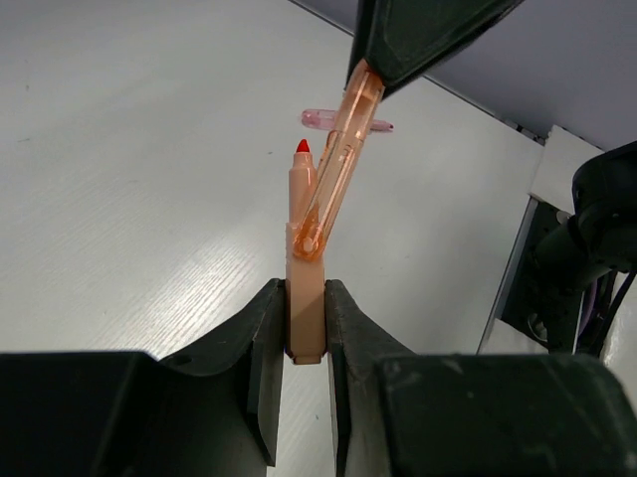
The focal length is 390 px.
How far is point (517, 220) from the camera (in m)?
0.46
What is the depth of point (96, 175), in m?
0.35
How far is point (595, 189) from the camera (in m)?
0.33
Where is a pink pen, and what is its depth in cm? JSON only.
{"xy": [313, 118], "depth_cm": 45.9}
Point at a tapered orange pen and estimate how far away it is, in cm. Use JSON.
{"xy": [321, 203], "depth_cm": 12.9}
